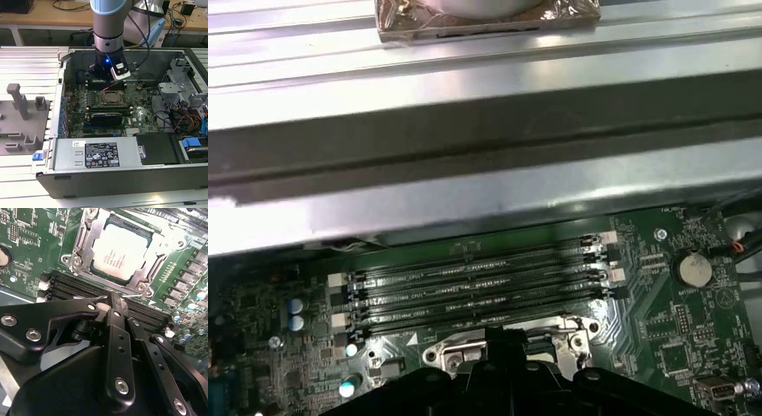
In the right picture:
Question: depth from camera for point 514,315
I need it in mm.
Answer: ~197 mm

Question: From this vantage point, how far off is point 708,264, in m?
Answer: ~0.204 m

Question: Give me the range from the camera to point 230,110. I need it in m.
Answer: ~0.229 m

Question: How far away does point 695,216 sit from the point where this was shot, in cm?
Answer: ~21.4 cm

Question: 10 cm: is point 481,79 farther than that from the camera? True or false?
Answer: true

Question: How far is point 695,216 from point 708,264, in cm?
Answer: ~3.0 cm

